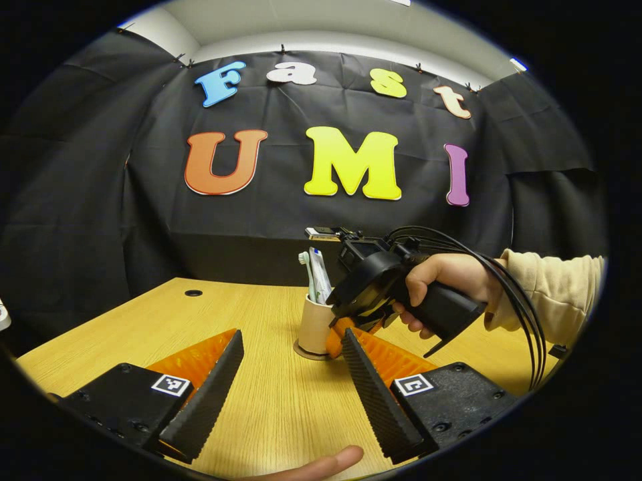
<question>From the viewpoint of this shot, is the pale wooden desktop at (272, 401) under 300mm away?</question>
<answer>yes</answer>
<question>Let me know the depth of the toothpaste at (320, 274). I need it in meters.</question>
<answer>roughly 0.302m</answer>
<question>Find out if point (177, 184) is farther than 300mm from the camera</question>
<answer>yes</answer>
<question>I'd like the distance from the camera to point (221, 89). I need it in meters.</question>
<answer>roughly 0.605m</answer>
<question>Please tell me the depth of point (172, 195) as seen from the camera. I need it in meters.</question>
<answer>roughly 0.573m</answer>
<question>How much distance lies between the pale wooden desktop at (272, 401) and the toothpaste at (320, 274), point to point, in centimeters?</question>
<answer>roughly 21.2cm</answer>
